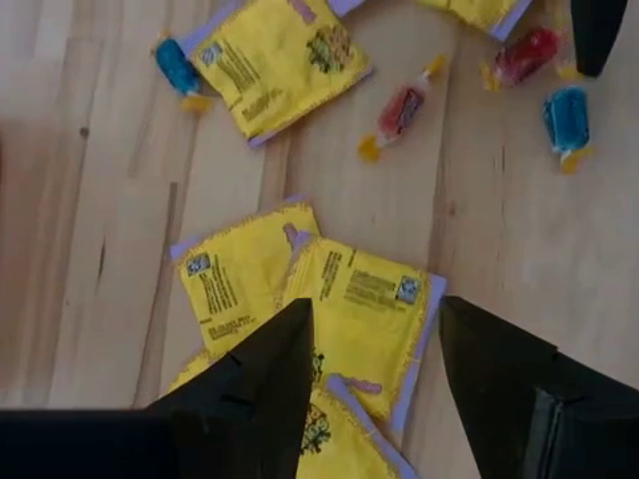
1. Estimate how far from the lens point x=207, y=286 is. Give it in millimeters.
Around 226mm
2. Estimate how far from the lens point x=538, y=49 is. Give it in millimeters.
Around 202mm
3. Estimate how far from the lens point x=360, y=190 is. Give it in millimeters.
Around 225mm
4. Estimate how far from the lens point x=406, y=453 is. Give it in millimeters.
Around 212mm
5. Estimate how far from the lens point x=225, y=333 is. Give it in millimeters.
Around 224mm
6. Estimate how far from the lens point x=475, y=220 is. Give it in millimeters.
Around 212mm
